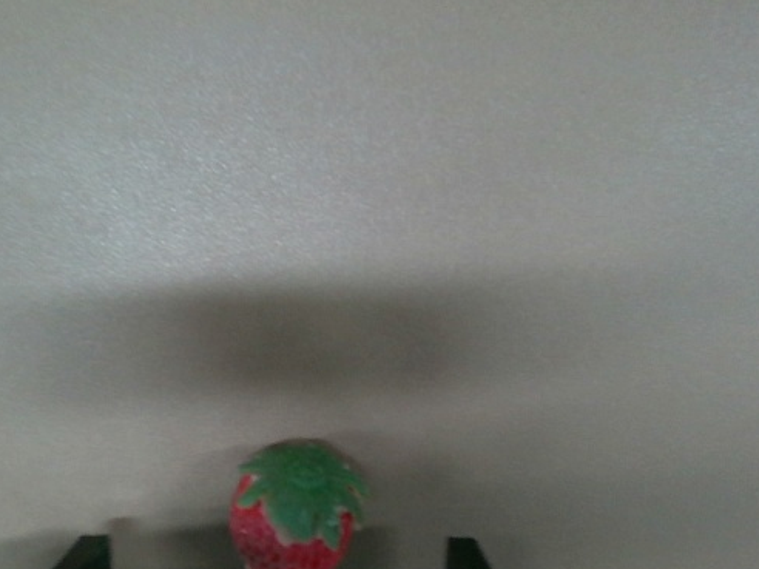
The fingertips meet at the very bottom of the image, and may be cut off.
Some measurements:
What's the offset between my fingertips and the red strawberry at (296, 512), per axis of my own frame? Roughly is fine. Right 1 cm, then up 2 cm, then back 2 cm.
